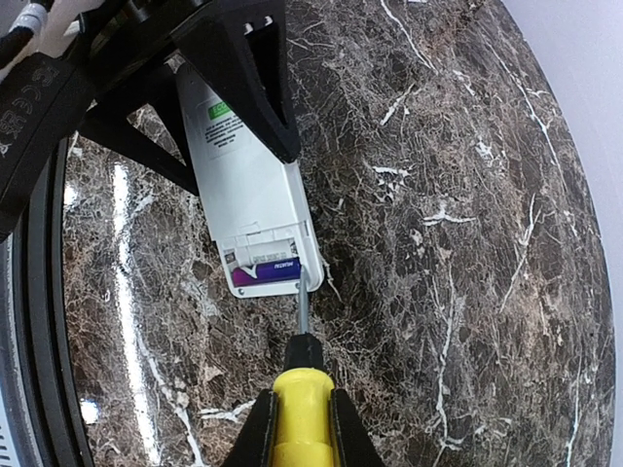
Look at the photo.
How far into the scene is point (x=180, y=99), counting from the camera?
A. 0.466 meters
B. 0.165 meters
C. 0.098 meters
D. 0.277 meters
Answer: B
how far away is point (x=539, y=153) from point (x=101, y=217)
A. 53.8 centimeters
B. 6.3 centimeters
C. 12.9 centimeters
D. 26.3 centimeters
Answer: A
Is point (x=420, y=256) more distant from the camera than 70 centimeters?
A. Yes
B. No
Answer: B
